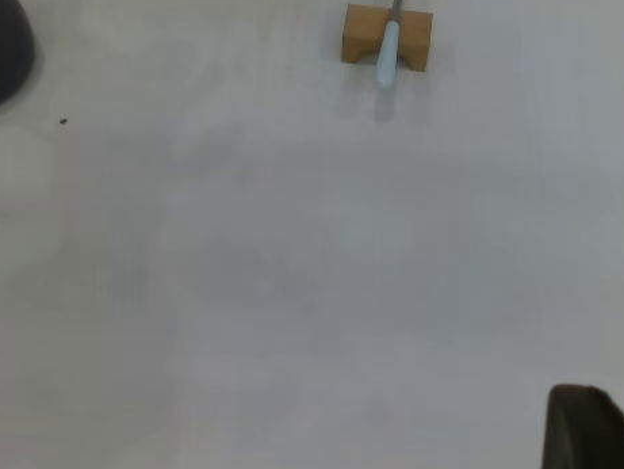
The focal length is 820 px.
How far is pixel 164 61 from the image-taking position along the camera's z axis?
1.906 feet

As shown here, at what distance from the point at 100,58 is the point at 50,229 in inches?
5.33

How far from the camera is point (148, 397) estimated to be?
0.472m

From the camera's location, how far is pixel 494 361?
0.483 meters

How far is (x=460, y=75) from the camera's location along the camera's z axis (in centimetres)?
57.9

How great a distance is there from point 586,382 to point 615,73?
0.232m

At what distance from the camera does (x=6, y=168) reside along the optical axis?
539mm

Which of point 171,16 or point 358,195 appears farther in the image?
point 171,16

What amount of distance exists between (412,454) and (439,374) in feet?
0.161

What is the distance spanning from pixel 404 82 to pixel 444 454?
25.8 cm

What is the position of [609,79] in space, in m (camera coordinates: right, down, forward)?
(0.211, -0.110, 0.579)

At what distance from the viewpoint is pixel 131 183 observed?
0.536m

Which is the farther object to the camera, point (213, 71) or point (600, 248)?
point (213, 71)

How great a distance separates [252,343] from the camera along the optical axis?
1.597 feet

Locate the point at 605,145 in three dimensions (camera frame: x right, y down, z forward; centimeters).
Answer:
(19.8, -6.0, 55.3)

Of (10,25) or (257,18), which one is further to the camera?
(257,18)

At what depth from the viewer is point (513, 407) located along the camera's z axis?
471mm

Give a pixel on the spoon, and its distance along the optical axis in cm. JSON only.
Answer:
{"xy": [387, 46], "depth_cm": 54.5}
